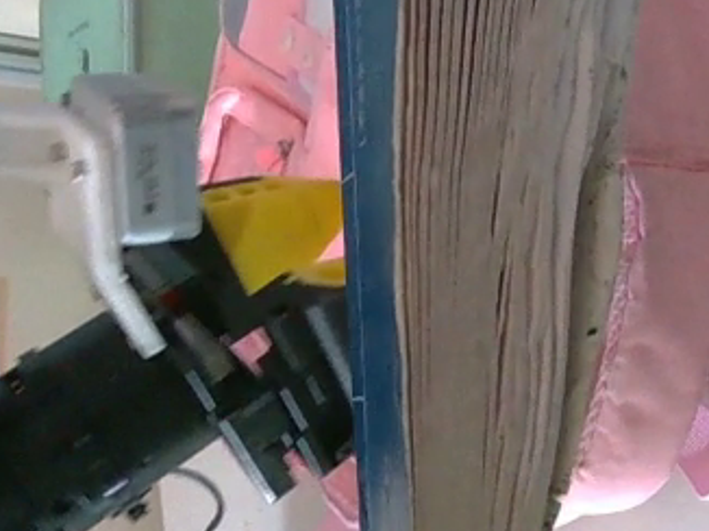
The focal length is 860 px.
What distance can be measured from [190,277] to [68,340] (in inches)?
1.72

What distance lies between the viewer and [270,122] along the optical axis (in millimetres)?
521

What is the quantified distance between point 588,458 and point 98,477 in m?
0.155

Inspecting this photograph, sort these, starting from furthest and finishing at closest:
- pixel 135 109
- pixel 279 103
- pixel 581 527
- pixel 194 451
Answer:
pixel 279 103
pixel 581 527
pixel 194 451
pixel 135 109

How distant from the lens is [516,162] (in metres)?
0.062

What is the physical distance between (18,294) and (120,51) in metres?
0.345

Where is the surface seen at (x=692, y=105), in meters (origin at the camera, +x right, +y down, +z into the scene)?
(0.112, -0.053, 0.276)

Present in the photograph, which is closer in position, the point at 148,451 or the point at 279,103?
the point at 148,451

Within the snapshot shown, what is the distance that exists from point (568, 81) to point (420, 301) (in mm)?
19

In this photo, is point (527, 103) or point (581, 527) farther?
point (581, 527)

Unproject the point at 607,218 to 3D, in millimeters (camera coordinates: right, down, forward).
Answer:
(20, -4, 66)

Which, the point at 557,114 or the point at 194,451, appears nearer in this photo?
the point at 557,114

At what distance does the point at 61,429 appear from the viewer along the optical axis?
0.854 ft

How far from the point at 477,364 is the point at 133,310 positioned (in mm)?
203

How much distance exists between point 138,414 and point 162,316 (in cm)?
3.0

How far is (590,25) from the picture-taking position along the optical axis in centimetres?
6.1

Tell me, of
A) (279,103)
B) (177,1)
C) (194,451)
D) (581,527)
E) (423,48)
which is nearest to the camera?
(423,48)

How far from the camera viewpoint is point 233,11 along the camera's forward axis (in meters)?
0.567

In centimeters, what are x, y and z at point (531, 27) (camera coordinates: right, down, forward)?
(1.3, -1.7, 6.1)

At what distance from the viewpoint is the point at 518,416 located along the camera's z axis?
6.4 centimetres

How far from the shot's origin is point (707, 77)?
0.279 metres

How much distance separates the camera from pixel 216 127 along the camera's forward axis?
1.912ft

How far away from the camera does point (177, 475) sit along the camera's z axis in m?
0.794
